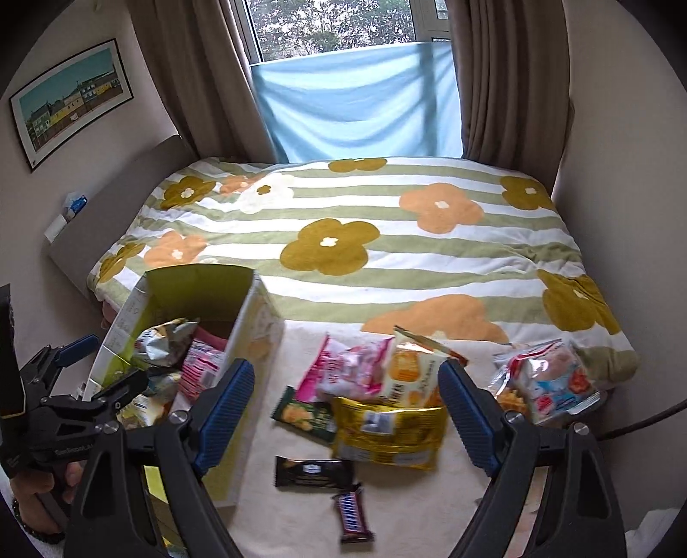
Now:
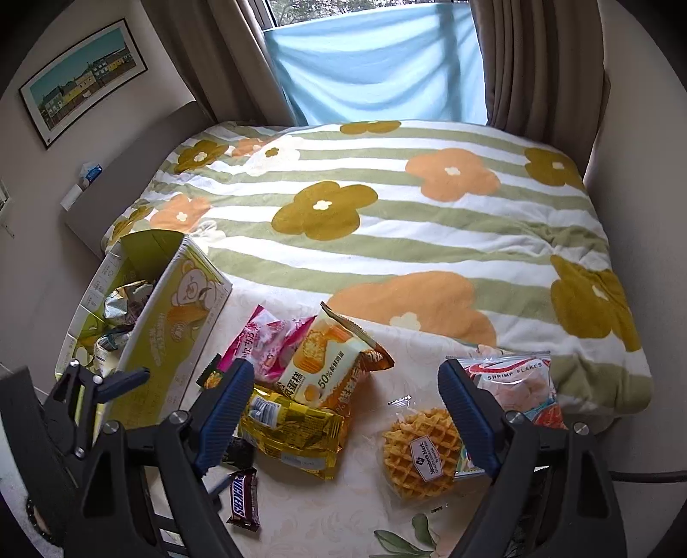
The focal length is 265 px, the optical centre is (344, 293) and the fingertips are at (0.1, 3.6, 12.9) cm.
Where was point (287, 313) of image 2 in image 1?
[355, 340]
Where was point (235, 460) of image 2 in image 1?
[336, 482]
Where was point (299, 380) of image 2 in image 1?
[401, 390]
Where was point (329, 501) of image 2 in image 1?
[434, 489]
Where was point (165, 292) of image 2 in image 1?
[246, 327]
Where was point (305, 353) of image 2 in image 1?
[400, 367]
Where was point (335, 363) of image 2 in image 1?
[430, 370]
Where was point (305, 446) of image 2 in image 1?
[420, 442]
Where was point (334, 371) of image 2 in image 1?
[431, 376]
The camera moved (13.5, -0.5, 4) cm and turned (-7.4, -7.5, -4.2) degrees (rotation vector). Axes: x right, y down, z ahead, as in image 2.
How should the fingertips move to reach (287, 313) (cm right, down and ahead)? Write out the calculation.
Match in image 1: (355, 340)
Lens distortion: small
With the camera's turn undone = (355, 340) rotated by (7.4, 7.5, 4.2) degrees = (387, 308)
Parallax in x = 387 − 287 = 100 px
Pixels from centre = 387 − 344 = 43 px
Depth = (focal length × move right − pixels from centre × move ahead) / parallax = (265 × 13.5 − 43 × 4) / 100 = (3577.5 − 172) / 100 = 3405.5 / 100 = 34.1 cm
Right of the camera = (x − centre x) × depth / focal length = (287 − 344) × 34.1 / 265 = -7.3 cm
Down from the camera = (y − centre y) × depth / focal length = (313 − 293) × 34.1 / 265 = 2.6 cm
Offset = (right, down, depth) − fingertips = (-7.3, 2.6, 34.1) − (0.1, 3.6, 12.9) = (-7.4, -1.0, 21.2) cm
Between the fingers? no
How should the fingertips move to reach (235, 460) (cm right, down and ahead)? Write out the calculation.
Match in image 1: (336, 482)
Lens distortion: too large to triangulate
Estimated depth ≈ 23.7 cm
Right of the camera ≈ -12.3 cm
Down from the camera ≈ 19.0 cm
Offset = (right, down, depth) − fingertips = (-12.3, 19.0, 23.7) − (0.1, 3.6, 12.9) = (-12.4, 15.4, 10.8) cm
Between the fingers? no
